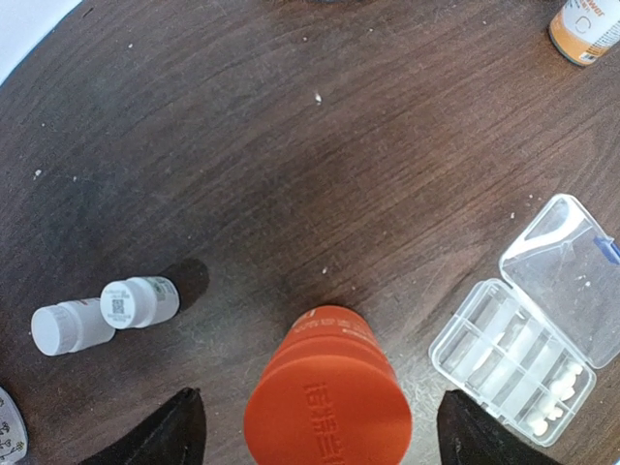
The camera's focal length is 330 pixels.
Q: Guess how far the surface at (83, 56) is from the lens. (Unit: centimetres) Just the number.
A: 21.9
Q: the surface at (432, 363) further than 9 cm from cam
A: Yep.
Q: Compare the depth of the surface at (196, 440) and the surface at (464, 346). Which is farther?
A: surface at (464, 346)
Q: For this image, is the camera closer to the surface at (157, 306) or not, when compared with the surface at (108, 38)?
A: Yep.
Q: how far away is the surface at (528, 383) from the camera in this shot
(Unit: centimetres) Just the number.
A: 17.3
